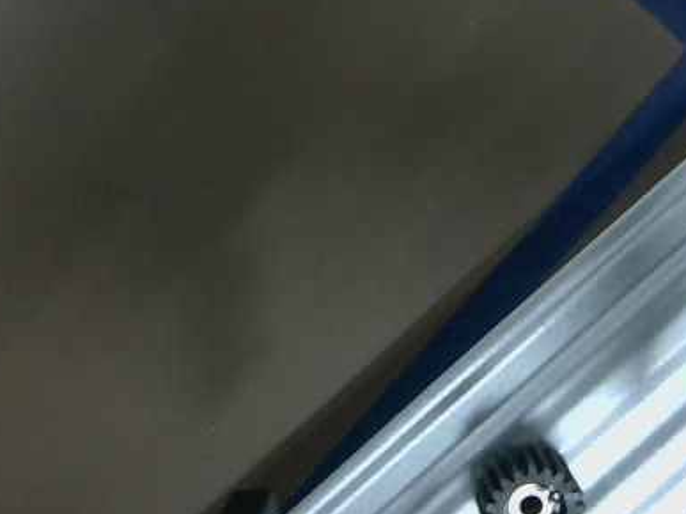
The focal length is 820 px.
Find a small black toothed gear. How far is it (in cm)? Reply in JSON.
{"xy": [529, 497], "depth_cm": 17.5}
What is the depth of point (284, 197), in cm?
18.1
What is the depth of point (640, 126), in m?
0.182
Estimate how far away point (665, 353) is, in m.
0.184
